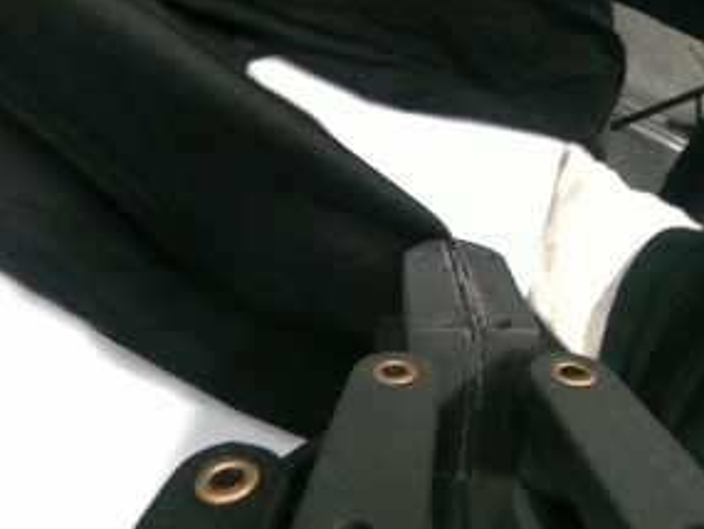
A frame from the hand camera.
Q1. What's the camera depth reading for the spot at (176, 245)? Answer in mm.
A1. 175 mm.

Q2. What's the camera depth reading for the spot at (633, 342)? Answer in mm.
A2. 278 mm.

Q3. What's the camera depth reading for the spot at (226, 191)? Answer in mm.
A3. 161 mm.

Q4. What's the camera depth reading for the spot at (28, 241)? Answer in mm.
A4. 170 mm.

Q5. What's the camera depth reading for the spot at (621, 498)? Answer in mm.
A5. 50 mm.

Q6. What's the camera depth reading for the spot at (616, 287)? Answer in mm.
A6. 311 mm.

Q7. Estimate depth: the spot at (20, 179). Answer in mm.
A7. 176 mm.

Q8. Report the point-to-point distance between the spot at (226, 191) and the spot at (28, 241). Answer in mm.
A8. 62 mm.

